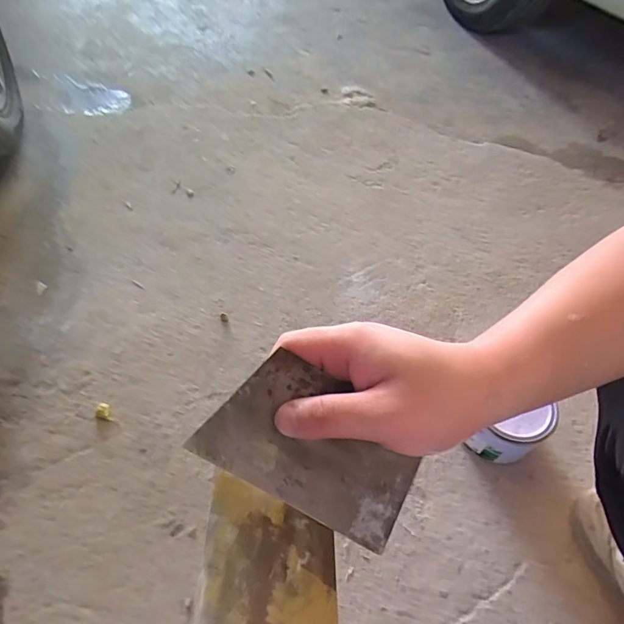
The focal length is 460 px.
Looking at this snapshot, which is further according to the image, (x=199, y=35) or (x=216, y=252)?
(x=199, y=35)

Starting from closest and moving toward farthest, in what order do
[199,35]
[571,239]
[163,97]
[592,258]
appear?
[592,258], [571,239], [163,97], [199,35]

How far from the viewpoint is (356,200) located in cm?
110.2

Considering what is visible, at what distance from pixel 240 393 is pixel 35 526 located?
0.57m

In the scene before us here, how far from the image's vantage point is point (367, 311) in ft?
2.95

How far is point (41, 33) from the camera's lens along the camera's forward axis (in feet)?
5.06

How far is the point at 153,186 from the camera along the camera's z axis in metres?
1.08

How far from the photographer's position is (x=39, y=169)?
1.10 metres

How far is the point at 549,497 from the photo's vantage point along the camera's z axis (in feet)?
2.29

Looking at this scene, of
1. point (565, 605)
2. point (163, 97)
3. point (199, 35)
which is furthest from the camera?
point (199, 35)

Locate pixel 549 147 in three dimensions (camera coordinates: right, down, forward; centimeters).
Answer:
(69.9, -48.4, 134.6)

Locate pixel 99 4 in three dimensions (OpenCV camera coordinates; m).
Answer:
(-0.768, -1.109, 1.654)

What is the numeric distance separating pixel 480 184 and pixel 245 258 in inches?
25.65

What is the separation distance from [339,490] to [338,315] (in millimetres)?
634

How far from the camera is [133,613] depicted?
590 mm

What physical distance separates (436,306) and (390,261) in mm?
140

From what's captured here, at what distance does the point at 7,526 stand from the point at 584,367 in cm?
73.9

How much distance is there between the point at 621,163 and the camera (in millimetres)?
1302

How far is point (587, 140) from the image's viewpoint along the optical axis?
139.5cm

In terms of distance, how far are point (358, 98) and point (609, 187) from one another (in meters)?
0.74

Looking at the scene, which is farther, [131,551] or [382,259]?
[382,259]

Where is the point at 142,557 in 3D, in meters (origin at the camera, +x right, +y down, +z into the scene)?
(-0.231, 0.335, 0.627)

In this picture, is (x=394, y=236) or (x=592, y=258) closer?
(x=592, y=258)
